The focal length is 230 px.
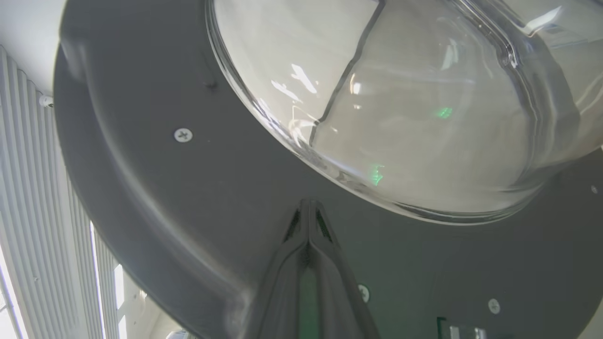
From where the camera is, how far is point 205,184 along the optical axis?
107 millimetres

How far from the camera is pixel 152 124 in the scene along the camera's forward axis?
112 millimetres
